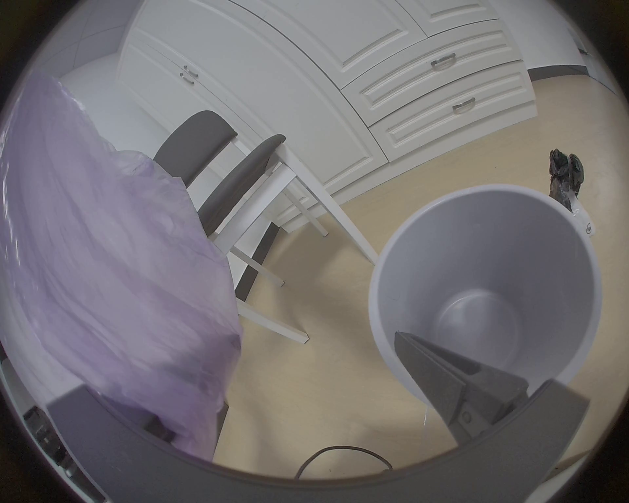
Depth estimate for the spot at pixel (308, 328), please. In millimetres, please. about 530 mm
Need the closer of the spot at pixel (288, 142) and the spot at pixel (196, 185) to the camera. the spot at pixel (288, 142)
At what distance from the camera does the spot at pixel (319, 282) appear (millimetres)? about 646 mm
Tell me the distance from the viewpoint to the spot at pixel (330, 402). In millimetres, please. about 324 mm
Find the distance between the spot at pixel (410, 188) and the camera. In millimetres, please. about 602 mm
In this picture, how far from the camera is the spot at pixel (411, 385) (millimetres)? about 92 mm
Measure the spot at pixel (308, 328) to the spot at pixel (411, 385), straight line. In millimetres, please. about 474 mm
